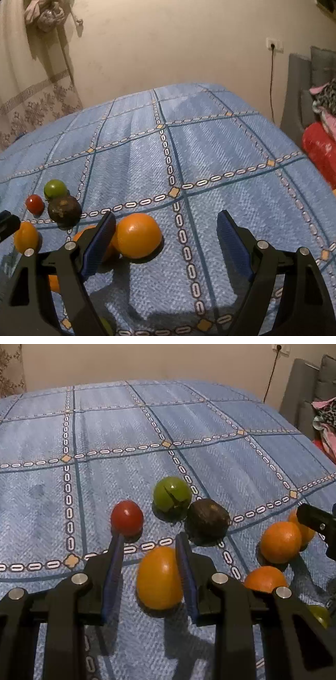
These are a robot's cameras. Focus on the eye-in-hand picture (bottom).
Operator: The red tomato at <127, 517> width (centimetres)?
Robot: around 2.6 cm
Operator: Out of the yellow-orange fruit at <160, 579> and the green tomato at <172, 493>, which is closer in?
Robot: the yellow-orange fruit
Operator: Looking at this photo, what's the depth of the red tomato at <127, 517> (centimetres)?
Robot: around 16.3 cm
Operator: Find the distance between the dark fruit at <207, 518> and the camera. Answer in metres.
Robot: around 0.165 m
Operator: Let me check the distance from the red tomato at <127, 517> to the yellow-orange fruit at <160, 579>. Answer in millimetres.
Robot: around 60 mm
